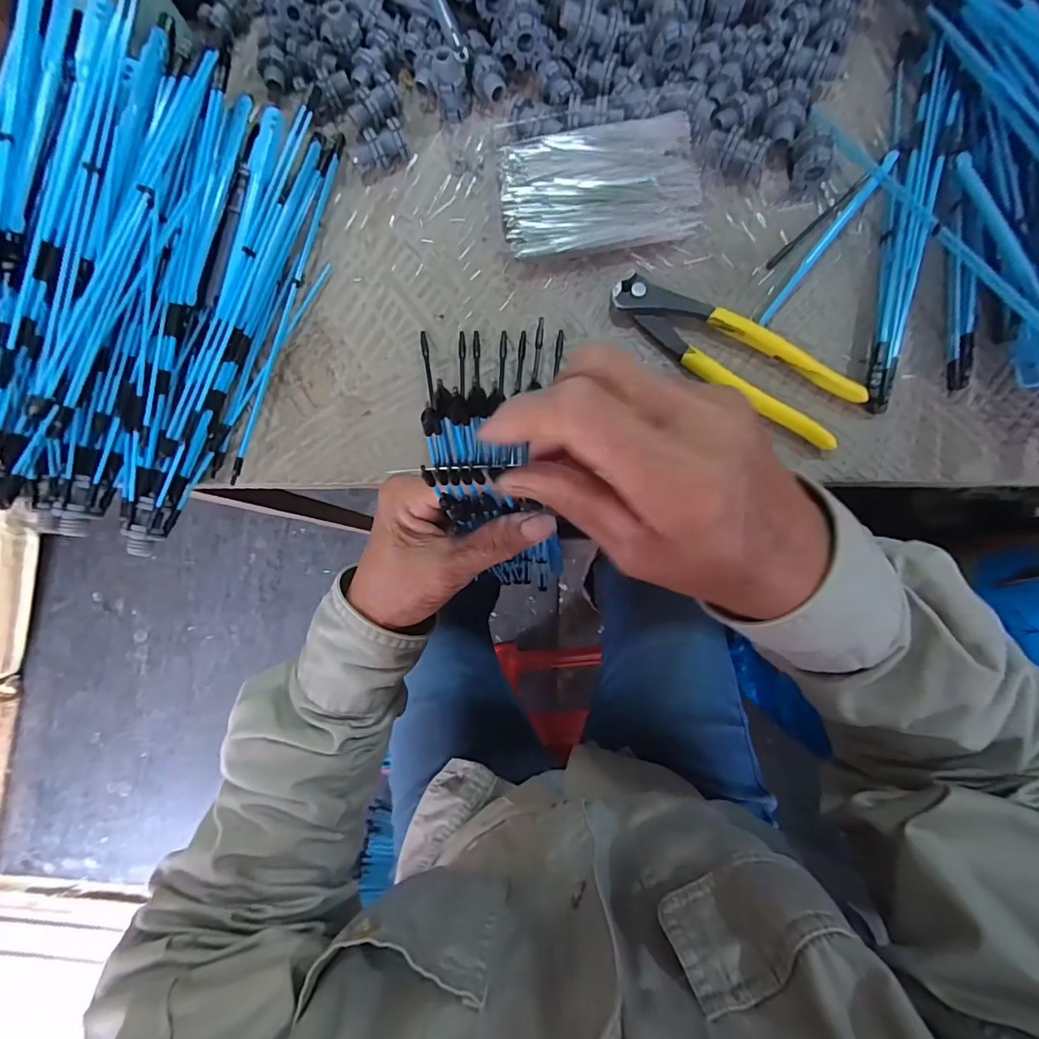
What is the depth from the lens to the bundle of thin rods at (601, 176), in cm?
32.7
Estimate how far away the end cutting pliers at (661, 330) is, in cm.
30.6
